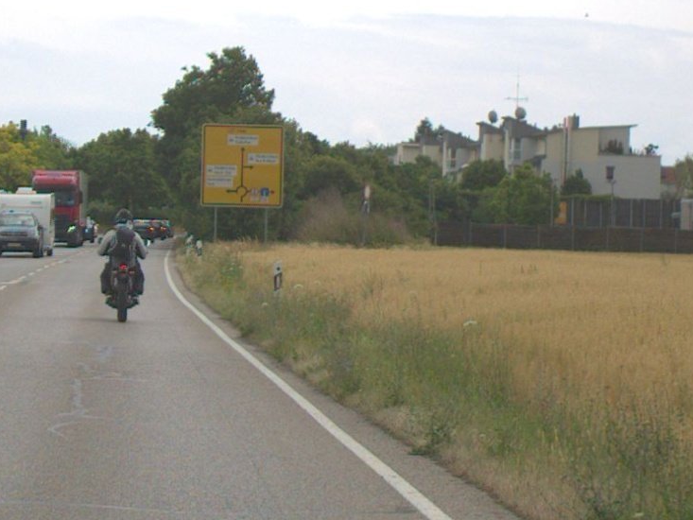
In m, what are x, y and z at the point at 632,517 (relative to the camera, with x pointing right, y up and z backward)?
(1.38, -1.24, -15.84)

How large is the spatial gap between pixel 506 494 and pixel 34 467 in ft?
10.9

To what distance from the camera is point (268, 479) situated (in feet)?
68.0

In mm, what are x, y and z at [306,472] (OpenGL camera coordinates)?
(-261, -1387, -21312)

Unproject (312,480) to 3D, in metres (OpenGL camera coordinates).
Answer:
(-0.22, -1.40, -20.74)

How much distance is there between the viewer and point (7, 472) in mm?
20525

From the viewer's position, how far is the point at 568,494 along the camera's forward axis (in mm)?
18797

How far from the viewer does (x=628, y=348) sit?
2779cm

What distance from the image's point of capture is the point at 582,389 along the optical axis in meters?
25.9

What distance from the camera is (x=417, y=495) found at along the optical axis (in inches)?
779

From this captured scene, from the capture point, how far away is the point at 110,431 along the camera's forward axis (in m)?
25.1

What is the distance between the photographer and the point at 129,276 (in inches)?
1995

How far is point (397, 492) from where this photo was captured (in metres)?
20.0

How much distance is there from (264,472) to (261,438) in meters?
3.87
